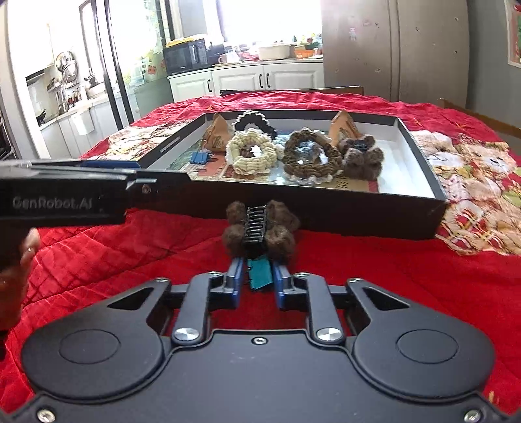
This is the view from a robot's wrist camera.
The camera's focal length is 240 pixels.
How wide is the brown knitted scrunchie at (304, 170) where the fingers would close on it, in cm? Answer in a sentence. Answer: For the brown knitted scrunchie at (304, 170), the width is 6.3 cm.
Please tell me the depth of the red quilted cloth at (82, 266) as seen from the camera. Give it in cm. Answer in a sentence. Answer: Relative to the camera, the red quilted cloth at (82, 266) sits at a depth of 18.7 cm.
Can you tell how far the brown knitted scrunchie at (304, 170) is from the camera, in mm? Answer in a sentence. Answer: The depth of the brown knitted scrunchie at (304, 170) is 238 mm.
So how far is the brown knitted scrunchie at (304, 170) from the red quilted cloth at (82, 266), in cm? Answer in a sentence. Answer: The actual distance between the brown knitted scrunchie at (304, 170) and the red quilted cloth at (82, 266) is close to 24.5 cm.
